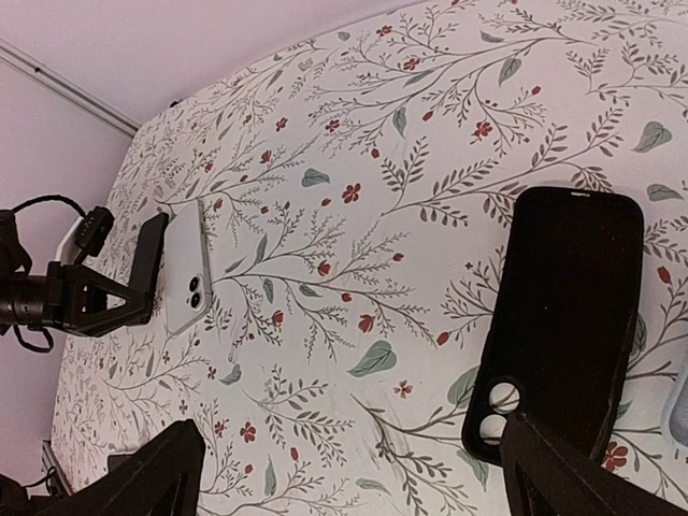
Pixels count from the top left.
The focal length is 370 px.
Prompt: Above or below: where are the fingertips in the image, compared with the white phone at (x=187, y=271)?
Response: below

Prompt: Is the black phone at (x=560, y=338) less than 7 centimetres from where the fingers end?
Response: no

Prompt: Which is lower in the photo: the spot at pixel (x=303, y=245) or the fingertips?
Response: the fingertips

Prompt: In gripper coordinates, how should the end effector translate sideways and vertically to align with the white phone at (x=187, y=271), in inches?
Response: 6.3 inches to the left, 3.0 inches down

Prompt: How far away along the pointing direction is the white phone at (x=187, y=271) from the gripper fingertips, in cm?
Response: ~24.9 centimetres

